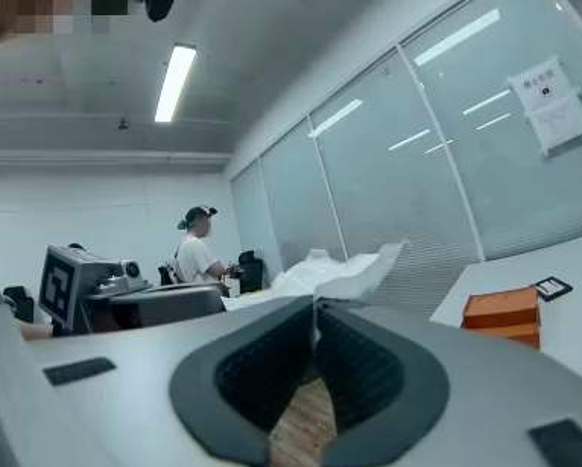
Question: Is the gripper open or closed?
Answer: The gripper's fingers look closed or nearly closed, with their tips together.

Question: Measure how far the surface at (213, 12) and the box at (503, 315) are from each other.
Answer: Approximately 3.29 metres.

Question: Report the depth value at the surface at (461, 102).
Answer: I'd say 1.04 metres.

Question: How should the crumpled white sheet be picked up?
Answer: pinch a loose edge gently

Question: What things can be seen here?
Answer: person in a cap, orange box, white sheet, wall notice, ceiling lights, glass partition, black-and-white markers

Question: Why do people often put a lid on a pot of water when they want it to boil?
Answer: The lid keeps heat in, so the water boils sooner.

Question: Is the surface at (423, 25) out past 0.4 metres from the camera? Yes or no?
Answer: yes

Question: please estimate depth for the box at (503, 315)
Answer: Depth: 0.54 metres.

